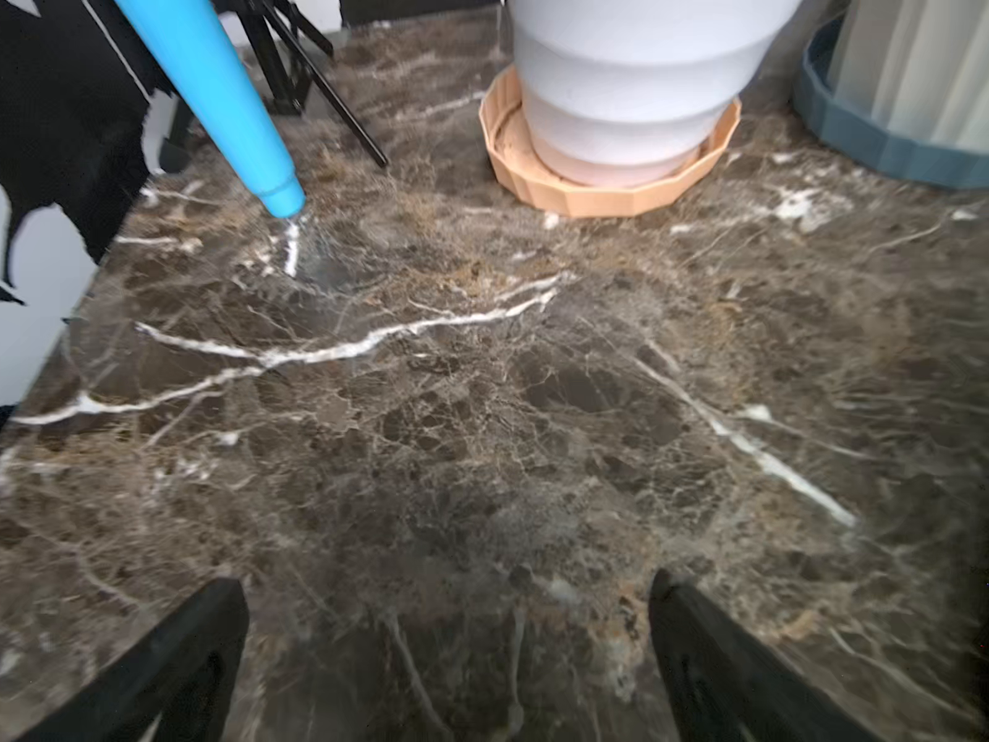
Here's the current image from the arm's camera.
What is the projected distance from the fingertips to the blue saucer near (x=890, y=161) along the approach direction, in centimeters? 15.6 centimeters
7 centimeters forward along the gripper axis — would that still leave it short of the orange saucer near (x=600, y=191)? yes
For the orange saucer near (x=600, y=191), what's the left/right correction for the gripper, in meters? right by 0.077 meters
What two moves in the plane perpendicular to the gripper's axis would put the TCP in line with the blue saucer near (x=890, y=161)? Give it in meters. right by 0.214 meters, then up by 0.077 meters
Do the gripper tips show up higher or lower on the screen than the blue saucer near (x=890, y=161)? lower
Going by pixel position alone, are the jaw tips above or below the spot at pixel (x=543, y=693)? above
